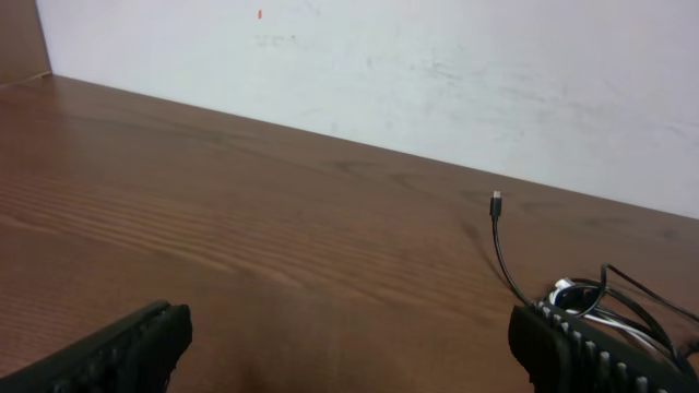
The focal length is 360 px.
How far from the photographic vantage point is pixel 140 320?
8.1 centimetres

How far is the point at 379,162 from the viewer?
56.9 cm

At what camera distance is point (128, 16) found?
0.547 m

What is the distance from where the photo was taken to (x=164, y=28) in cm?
55.2

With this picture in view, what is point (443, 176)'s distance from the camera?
1.884ft

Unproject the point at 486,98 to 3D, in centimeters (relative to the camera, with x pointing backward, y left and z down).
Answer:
(-56.4, -21.4, -15.7)

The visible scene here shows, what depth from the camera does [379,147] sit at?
0.616 m

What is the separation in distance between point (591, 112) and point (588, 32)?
125mm

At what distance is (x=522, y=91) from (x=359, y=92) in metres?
0.256

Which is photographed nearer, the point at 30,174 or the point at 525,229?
the point at 30,174

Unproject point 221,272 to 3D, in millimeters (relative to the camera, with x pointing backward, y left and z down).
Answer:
(-313, 116, 67)

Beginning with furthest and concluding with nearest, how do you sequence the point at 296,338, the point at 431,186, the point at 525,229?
the point at 431,186 > the point at 525,229 > the point at 296,338

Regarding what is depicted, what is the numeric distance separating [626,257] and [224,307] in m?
0.511

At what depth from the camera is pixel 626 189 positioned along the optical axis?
62.3 centimetres

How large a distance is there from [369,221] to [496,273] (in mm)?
153

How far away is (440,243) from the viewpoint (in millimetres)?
415

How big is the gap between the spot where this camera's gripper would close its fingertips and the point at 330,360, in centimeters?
19.1

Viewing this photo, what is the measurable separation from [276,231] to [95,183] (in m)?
0.204

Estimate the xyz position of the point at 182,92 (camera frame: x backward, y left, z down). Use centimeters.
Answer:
(-59.9, 28.7, -17.8)

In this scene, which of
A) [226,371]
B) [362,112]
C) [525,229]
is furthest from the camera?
[362,112]

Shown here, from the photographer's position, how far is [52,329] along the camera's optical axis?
0.790 ft

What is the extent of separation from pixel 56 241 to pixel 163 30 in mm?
392

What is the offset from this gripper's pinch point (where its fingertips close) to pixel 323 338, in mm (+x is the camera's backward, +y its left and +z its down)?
(-183, 21, 78)

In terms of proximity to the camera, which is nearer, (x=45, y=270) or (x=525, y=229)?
(x=45, y=270)

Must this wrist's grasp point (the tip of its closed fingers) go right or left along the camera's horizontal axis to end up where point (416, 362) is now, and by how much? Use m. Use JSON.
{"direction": "right", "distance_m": 0.052}

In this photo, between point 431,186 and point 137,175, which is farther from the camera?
point 431,186

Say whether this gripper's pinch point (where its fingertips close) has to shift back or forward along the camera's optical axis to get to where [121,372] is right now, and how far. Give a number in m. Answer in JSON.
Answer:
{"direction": "back", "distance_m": 0.021}
